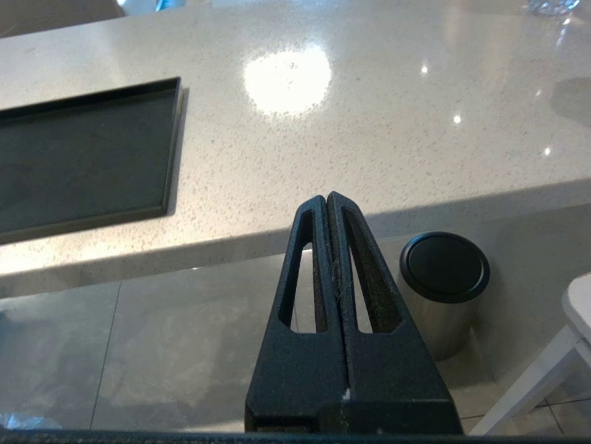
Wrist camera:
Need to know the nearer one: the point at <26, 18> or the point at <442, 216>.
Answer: the point at <442, 216>
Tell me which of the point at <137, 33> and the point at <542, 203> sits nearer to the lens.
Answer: the point at <542, 203>
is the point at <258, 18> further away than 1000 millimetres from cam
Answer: nope
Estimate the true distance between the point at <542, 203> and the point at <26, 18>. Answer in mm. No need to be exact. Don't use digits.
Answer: two thousand three hundred ninety millimetres
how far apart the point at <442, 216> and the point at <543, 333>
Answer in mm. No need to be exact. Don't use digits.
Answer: five hundred eighty-six millimetres
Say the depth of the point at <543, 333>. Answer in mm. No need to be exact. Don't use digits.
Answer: seven hundred seventy-seven millimetres
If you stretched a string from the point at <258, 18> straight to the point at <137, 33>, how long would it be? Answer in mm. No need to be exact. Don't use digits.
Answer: two hundred fourteen millimetres
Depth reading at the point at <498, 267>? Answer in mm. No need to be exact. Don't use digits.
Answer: nine hundred millimetres
